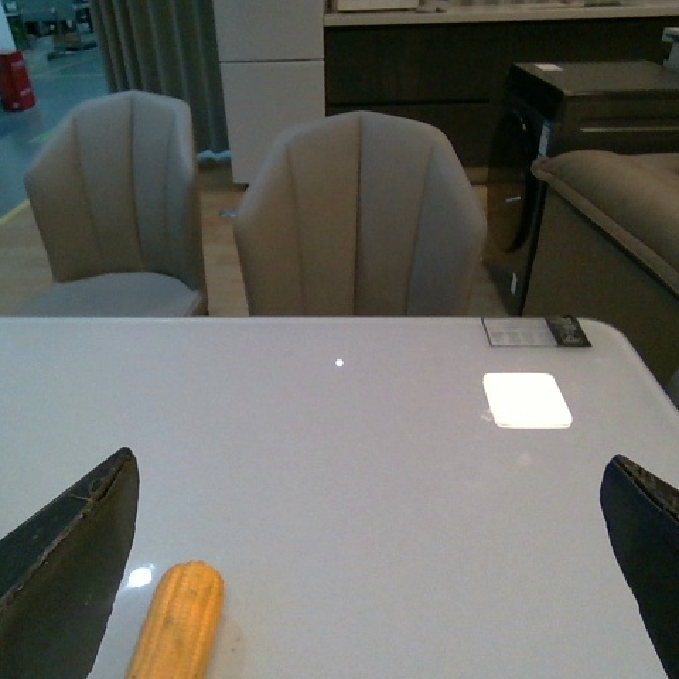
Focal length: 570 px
lateral offset of the corn at column 173, row 647 from the gripper fingers (mm)?
=> Left 106 mm.
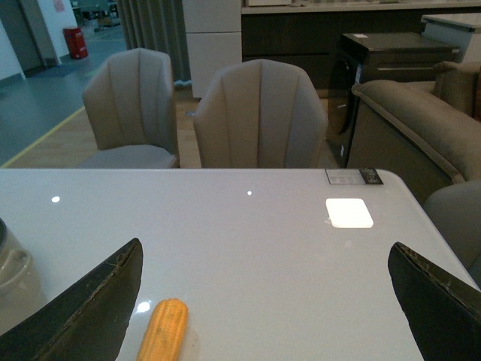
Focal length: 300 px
lateral offset of the corn at column 161, row 345 from the gripper fingers (mm)?
=> Left 106 mm.
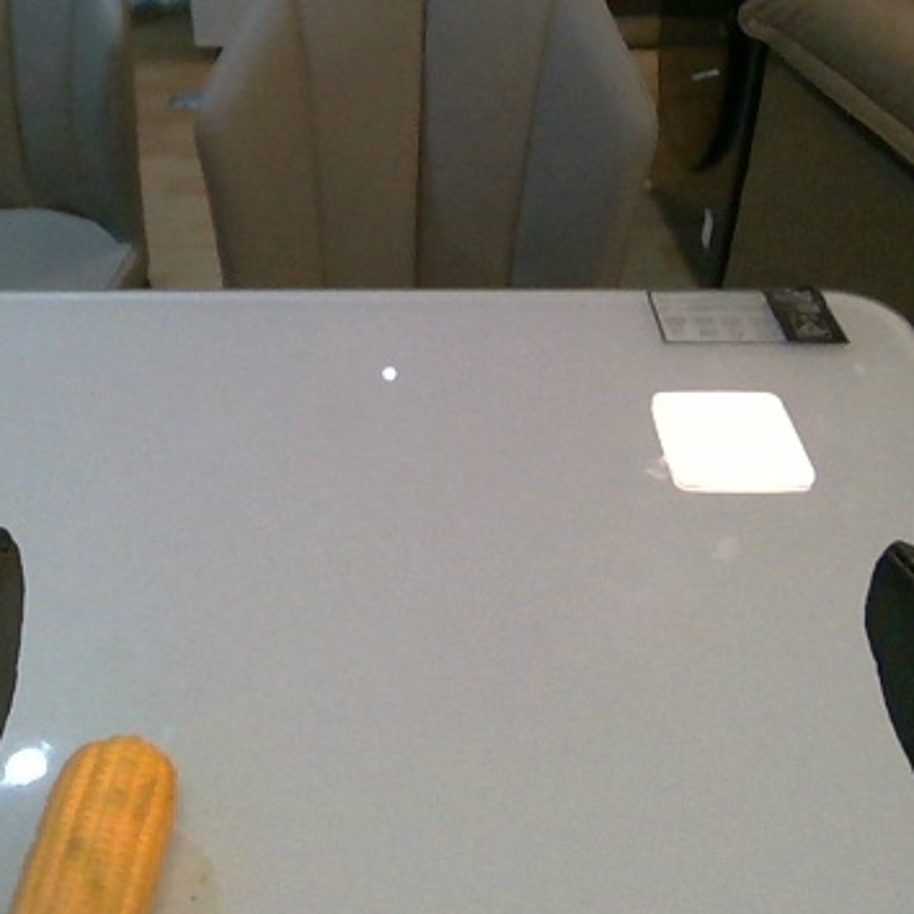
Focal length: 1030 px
lateral offset of the corn at column 86, row 886 from the gripper fingers (mm)?
=> Left 106 mm.
